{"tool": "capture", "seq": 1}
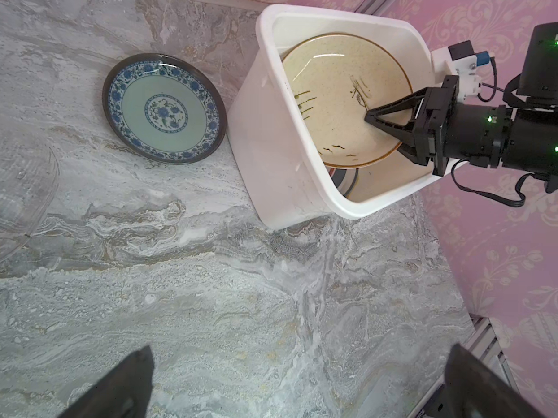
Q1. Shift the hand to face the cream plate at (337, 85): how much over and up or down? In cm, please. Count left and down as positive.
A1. -5.8, -2.2

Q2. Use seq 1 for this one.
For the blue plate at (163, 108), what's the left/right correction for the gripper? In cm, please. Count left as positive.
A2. 17.7

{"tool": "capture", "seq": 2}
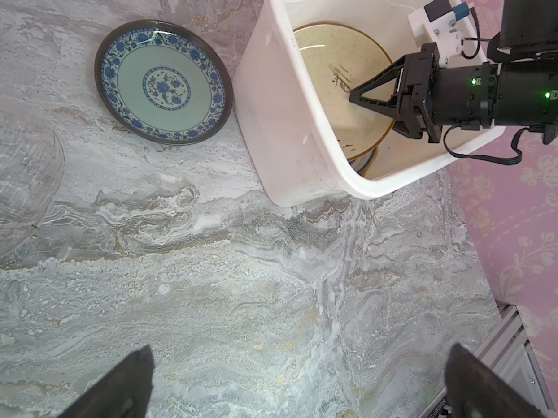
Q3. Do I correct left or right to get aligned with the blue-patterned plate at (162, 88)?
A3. left

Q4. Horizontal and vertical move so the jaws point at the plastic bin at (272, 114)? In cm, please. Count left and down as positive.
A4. 2.4, -1.1

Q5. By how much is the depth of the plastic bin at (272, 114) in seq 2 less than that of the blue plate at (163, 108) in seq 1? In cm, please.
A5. 8.2

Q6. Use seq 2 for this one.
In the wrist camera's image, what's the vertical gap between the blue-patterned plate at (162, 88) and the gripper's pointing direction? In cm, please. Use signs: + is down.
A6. -2.8

